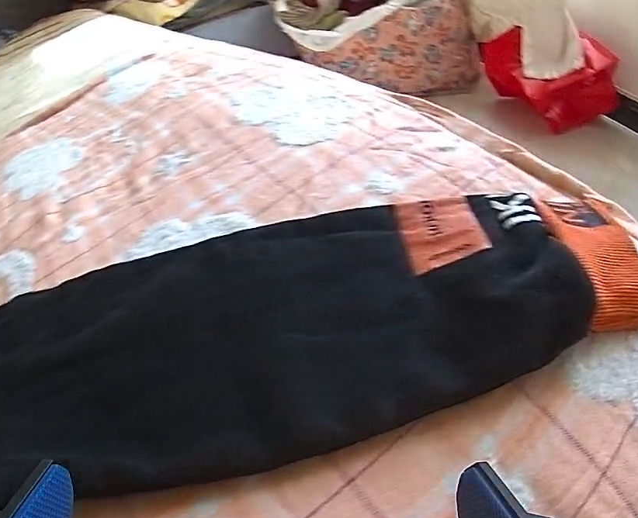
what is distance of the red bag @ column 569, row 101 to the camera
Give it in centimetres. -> About 113 cm
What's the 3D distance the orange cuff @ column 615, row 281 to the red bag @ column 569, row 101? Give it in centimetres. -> About 118 cm
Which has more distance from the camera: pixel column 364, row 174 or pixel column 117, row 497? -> Pixel column 364, row 174
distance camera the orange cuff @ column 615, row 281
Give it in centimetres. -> About 19 cm
